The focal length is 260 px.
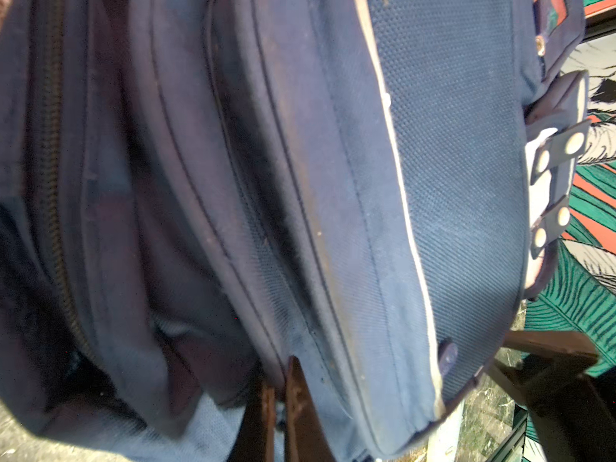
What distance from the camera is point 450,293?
0.436 ft

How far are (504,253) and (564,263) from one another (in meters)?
0.59

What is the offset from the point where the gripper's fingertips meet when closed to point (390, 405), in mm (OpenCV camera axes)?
(44, 17, 16)

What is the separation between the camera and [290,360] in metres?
0.09

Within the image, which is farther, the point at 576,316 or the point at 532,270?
the point at 576,316

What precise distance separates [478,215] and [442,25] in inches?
3.17

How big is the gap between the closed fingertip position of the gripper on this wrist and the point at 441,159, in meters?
0.10

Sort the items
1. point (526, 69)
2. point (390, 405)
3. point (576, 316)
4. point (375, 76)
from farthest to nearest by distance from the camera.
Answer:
point (576, 316), point (526, 69), point (390, 405), point (375, 76)

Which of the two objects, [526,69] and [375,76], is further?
[526,69]

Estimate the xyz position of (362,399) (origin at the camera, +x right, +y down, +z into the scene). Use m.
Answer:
(0.019, 0.057, 0.097)

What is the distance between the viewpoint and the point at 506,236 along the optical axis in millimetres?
160

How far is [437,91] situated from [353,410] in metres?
0.12

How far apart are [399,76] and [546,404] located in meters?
0.25

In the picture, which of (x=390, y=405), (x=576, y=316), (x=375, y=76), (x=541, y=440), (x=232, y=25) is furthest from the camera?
(x=576, y=316)

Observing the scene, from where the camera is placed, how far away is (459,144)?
11.6 centimetres

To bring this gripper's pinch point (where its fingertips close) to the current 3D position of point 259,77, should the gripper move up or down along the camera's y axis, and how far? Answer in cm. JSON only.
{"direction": "up", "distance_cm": 8.0}

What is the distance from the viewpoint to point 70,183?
0.193 ft

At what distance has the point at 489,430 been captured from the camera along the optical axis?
0.50 m

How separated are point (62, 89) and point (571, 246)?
787mm

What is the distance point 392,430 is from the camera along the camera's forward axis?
0.383 ft

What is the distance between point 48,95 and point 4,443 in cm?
14.3

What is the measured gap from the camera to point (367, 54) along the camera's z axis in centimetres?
7.1

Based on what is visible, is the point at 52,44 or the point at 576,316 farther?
the point at 576,316

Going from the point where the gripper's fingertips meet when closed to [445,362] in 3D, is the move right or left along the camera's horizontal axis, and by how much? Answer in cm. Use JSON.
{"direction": "right", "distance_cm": 7.8}

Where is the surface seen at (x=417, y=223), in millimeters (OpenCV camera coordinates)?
(42, -3, 107)

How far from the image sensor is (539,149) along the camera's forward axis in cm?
18.1

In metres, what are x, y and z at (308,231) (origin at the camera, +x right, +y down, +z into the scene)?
(0.000, 0.000, 0.069)
